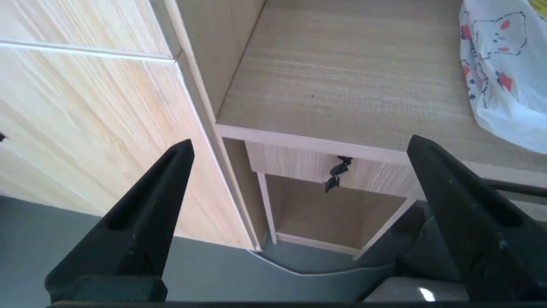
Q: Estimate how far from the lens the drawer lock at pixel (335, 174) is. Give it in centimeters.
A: 36.6cm.
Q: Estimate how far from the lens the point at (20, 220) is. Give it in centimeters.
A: 107.1cm.
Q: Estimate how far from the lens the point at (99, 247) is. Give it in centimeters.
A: 7.6cm.
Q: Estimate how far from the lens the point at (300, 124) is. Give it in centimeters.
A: 34.4cm.
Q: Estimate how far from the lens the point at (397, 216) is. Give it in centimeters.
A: 54.9cm.
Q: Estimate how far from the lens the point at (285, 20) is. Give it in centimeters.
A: 45.3cm.
